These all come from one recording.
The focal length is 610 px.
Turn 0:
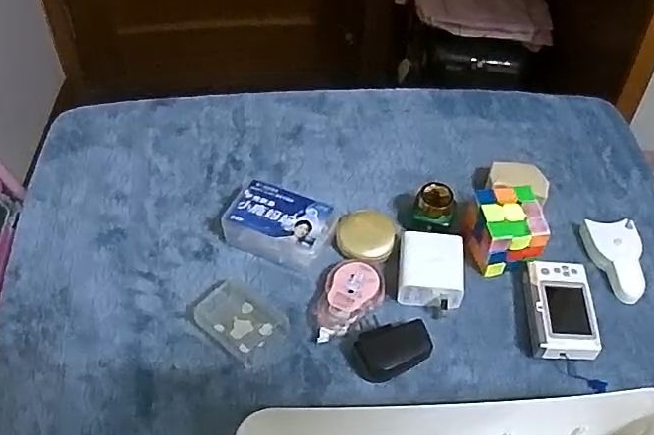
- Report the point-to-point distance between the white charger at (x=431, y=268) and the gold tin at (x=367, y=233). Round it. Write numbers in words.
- three inches
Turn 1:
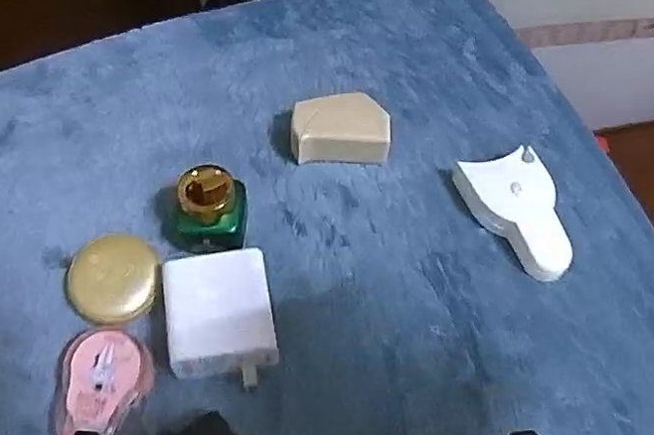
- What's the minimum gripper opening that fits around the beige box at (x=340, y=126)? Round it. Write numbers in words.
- two inches
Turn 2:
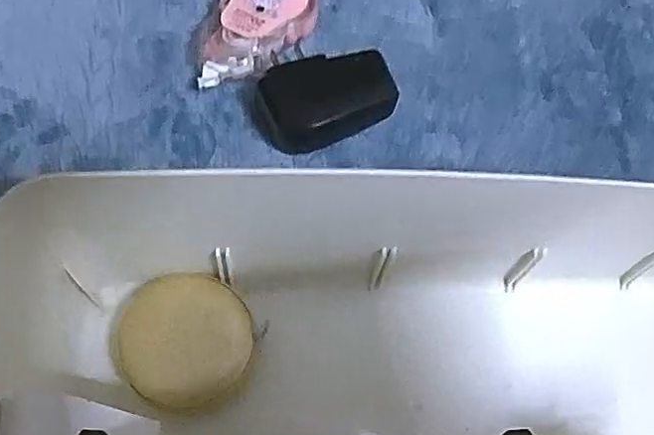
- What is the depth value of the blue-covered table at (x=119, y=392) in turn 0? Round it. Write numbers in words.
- eighteen inches
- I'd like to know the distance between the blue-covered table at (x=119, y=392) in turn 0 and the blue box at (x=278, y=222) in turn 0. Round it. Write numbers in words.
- seven inches
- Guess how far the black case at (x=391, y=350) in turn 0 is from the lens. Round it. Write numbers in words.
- eighteen inches
